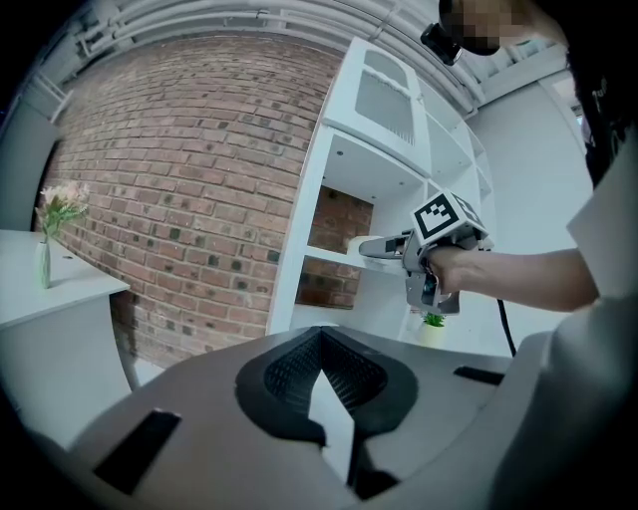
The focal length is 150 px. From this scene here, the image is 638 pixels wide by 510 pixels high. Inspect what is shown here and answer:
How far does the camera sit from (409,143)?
0.28m

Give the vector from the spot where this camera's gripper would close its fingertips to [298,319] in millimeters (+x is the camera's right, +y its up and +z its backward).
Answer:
(-75, -157, -353)

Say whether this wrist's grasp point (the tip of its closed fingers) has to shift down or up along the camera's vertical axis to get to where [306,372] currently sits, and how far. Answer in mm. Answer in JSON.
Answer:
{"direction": "down", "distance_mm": 22}

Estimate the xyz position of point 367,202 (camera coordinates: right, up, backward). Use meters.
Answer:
(0.211, 0.227, -0.622)

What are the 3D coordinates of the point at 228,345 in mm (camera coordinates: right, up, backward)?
(-346, -348, -476)

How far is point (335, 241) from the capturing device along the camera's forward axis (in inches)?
23.02

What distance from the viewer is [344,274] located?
1.980ft

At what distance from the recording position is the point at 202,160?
425 millimetres

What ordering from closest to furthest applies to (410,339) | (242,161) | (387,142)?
(387,142) → (242,161) → (410,339)

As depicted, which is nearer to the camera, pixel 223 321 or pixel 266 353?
pixel 266 353

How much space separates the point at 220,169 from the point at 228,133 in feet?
0.54

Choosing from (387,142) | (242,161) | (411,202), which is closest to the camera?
(387,142)

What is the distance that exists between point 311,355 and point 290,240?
174mm

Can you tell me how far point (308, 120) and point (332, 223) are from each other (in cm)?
48.6

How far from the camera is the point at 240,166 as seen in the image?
470 millimetres

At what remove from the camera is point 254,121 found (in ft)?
1.54

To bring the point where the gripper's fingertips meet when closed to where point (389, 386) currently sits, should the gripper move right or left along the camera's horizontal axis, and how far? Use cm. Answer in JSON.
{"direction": "right", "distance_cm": 1.8}

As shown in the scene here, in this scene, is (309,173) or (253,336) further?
(253,336)

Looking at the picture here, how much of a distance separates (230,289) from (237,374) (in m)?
0.52

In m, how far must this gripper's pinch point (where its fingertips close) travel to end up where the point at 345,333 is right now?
0.02

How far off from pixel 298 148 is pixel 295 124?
13.4 centimetres

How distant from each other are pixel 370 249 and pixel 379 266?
0.05 m

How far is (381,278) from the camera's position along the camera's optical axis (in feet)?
1.34

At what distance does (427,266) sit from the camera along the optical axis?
0.18m

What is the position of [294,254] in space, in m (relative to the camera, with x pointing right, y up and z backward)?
(-0.039, 0.000, -0.234)

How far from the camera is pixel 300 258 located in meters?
0.24

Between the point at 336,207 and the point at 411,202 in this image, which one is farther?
the point at 336,207
